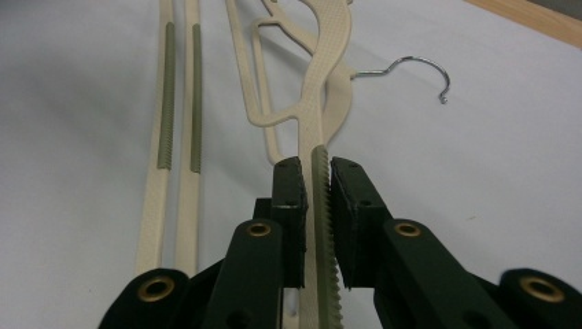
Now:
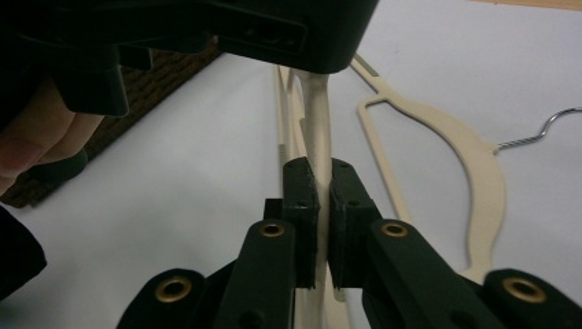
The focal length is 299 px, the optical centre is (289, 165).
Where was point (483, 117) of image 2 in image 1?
[352, 51]
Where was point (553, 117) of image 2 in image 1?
[399, 59]
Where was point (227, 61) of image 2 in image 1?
out of view
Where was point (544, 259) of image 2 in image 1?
[362, 154]
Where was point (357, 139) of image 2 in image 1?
[244, 50]
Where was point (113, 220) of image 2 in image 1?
out of view
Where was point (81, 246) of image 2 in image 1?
out of view
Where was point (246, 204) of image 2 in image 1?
[121, 90]
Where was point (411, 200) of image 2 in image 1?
[276, 104]
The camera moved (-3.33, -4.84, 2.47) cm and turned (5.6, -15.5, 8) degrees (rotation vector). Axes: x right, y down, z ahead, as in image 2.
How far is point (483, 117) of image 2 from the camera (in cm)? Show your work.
In image 1: (352, 51)
Lens distortion: small
With the camera's turn undone = (352, 51) rotated by (-5.6, 15.5, -8) degrees = (423, 61)
Disparity in x = 423 - 483 = -60 px
Pixels from centre = 423 - 289 = 134 px
Depth = (focal length · move right - pixels from centre · move ahead) / disparity = (299 · (-3.33) - 134 · 2.47) / (-60) = (-995.67 - 330.98) / (-60) = -1326.65 / (-60) = 22.1 cm
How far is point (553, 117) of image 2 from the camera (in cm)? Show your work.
In image 1: (399, 59)
Lens distortion: small
With the camera's turn undone = (399, 59) rotated by (-5.6, 15.5, -8) degrees = (481, 57)
Disparity in x = 481 - 553 = -72 px
Pixels from centre = 481 - 289 = 192 px
Depth = (focal length · move right - pixels from centre · move ahead) / disparity = (299 · (-3.33) - 192 · 2.47) / (-72) = (-995.67 - 474.24) / (-72) = -1469.91 / (-72) = 20.4 cm
